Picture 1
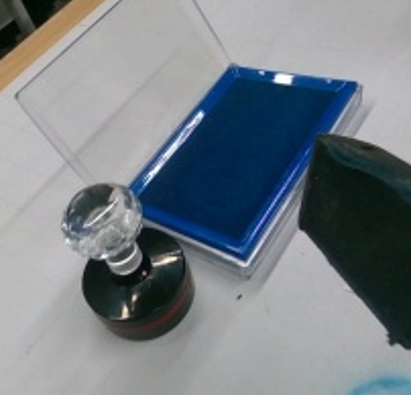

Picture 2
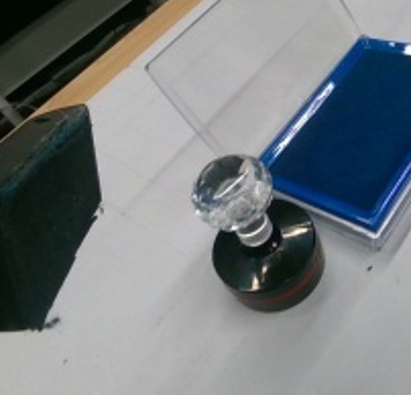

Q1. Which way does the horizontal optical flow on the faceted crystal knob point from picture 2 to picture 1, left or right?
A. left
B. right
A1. A

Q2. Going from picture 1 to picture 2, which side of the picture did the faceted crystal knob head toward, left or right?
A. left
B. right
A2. B

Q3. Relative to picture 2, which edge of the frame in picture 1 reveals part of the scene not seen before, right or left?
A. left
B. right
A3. B

